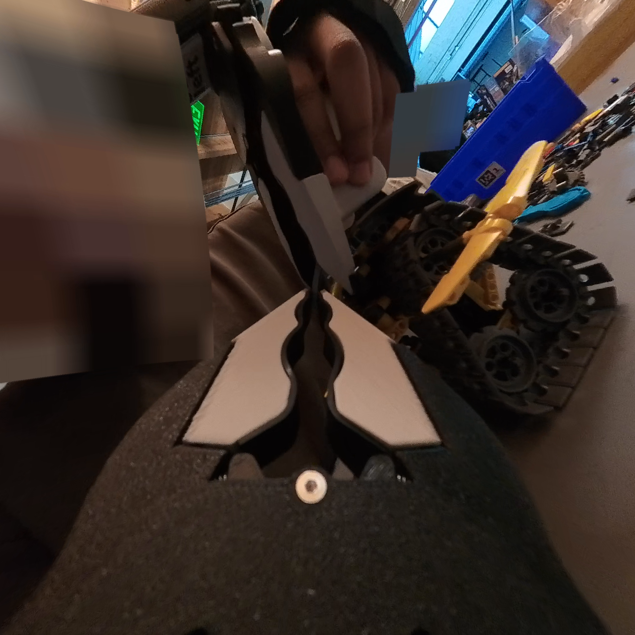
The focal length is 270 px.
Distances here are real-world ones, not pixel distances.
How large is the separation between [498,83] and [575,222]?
9.078 ft

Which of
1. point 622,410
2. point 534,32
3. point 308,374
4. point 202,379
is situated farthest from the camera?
point 534,32

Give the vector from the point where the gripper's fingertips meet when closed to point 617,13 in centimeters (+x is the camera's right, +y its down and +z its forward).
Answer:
(52.7, -52.0, 31.5)

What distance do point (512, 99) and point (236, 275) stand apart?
1.702 ft

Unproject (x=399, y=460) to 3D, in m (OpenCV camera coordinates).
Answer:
(0.019, 0.033, 0.061)

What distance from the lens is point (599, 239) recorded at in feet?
0.611

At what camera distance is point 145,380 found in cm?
26.4

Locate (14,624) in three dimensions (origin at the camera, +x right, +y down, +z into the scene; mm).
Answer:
(-46, 46, 40)

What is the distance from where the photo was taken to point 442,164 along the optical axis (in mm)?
1409

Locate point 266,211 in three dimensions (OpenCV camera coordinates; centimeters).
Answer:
(-7.3, -15.0, 37.9)

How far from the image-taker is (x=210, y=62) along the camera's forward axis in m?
0.156

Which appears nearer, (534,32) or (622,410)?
(622,410)

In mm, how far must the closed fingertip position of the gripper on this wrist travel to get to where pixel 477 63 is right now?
6403

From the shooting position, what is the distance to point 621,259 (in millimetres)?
159

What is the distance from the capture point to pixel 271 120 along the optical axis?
0.124 m

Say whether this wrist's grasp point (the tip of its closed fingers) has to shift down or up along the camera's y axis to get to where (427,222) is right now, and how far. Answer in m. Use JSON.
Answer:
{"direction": "up", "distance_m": 0.034}

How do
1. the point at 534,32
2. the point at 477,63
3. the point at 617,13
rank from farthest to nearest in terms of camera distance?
1. the point at 477,63
2. the point at 534,32
3. the point at 617,13

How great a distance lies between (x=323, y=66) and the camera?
0.134 metres

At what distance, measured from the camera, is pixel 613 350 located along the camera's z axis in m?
0.125

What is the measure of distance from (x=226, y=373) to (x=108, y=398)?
8.59 inches

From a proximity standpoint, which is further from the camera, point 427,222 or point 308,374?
point 308,374

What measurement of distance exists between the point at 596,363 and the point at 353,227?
136 mm

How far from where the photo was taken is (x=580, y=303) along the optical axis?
0.135 m

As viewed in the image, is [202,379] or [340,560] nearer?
[340,560]

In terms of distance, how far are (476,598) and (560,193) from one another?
1.161ft

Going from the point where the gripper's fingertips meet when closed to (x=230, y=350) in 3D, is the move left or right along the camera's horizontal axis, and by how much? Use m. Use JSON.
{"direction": "left", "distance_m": 0.031}
